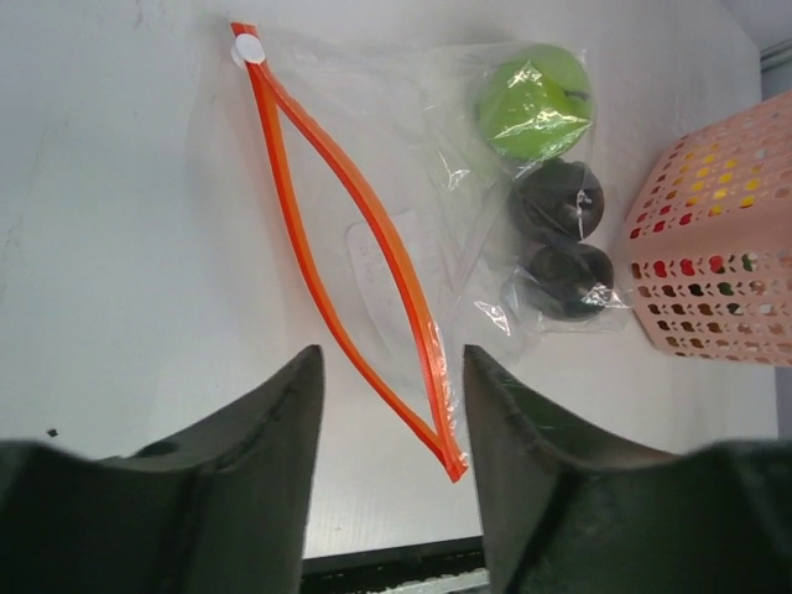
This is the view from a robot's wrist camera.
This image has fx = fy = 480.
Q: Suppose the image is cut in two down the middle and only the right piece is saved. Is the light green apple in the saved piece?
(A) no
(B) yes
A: B
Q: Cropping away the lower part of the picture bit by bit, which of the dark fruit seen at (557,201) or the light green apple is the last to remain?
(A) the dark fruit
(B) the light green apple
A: B
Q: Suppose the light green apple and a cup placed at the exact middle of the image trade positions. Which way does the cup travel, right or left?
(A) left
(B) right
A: B
